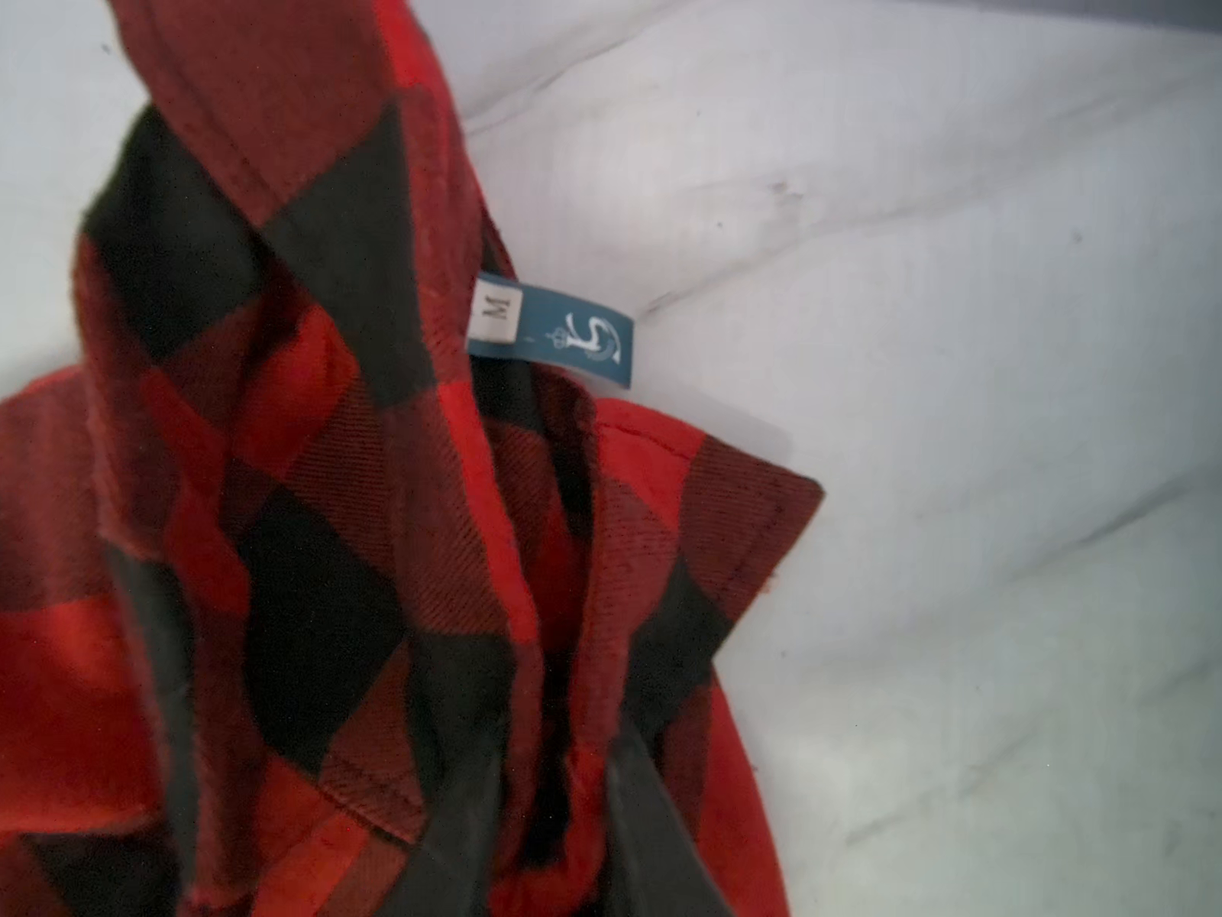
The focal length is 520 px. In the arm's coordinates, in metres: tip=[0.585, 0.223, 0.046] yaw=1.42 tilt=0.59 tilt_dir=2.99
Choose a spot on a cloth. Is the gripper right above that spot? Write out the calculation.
Cloth: at (266, 469)
Going straight down, the gripper lands at: (540, 703)
Gap right in the image ~ -0.057 m
Gap up in the image ~ 0.048 m
Image right, in the arm's axes = (cos(yaw), sin(yaw)) = (cos(1.42), sin(1.42)) = (0.150, 0.989)
Image up, in the arm's axes = (-sin(yaw), cos(yaw)) = (-0.989, 0.150)
Move = gap right * image right + gap up * image up = -0.057 * (0.150, 0.989) + 0.048 * (-0.989, 0.150) = (-0.056, -0.049) m
Target = tip + move = (0.585, 0.223) + (-0.056, -0.049) = (0.529, 0.174) m
Length of the move = sqrt((-0.056)**2 + (-0.049)**2) = 0.074 m
Lined up (within 0.02 m)? 0.074 >= 0.02, so no
